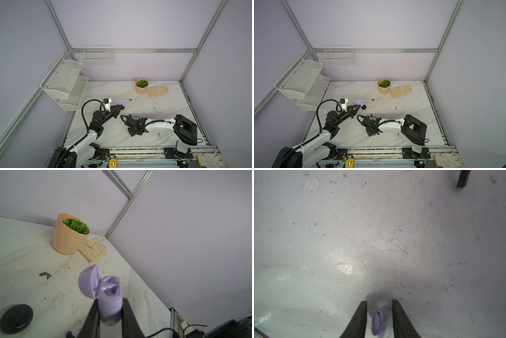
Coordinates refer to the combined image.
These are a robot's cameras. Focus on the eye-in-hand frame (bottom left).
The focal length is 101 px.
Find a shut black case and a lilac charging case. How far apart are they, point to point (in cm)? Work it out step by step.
Shut black case: at (16, 318), depth ≈ 19.3 cm
Lilac charging case: at (110, 304), depth ≈ 7.5 cm
Gap in the image plane ≈ 20.2 cm
Depth gap = 19.3 − 7.5 = 11.8 cm
Distance = √(gap in the image plane² + depth gap²) = √(20.2² + 11.8²) = 23.4 cm
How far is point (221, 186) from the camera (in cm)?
55.5
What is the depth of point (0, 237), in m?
0.315
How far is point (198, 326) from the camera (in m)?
0.610
